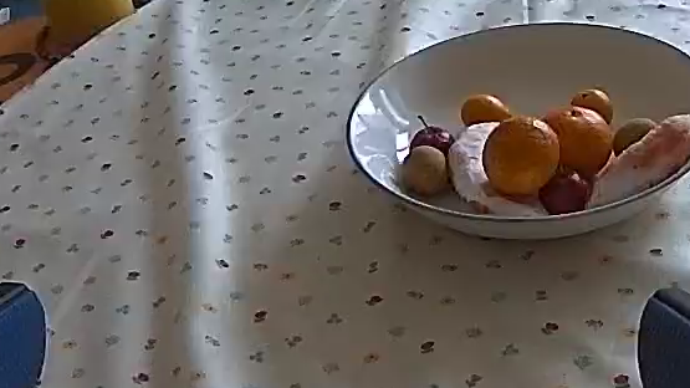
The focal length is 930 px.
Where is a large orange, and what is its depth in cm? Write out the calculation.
Pixel: (517, 153)
Edge pixels: (483, 159), (558, 159)
Apparent size = 558 − 483 = 75 px
Actual size ≈ 3.8 cm
Distance = focal length × actual size / apparent size = 930 × 3.8 / 75 = 47.1 cm
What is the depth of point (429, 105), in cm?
56.0
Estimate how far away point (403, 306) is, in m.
0.43
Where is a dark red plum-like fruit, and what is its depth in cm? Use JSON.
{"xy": [430, 139], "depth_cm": 51.2}
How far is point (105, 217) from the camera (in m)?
0.54
